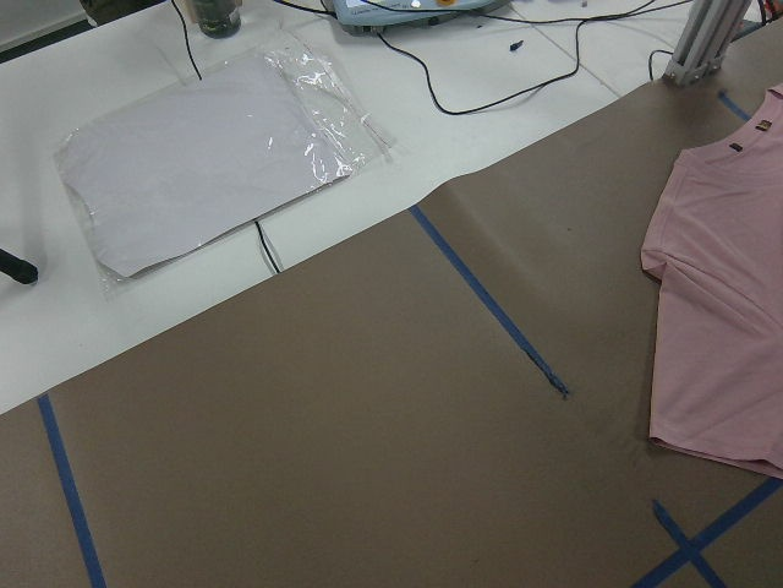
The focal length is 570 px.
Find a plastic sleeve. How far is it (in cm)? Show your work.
Pixel: (209, 161)
Opposite edges: (84, 212), (346, 88)
Size in pixels = √((346 - 84)² + (212 - 88)²) = 290 px
Real size ≈ 41.0 cm
Depth = focal length × real size / size in pixels = 570 × 41.0 / 290 = 80.6 cm
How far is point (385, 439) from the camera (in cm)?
48.8
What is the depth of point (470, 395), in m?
0.50
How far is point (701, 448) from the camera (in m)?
0.47
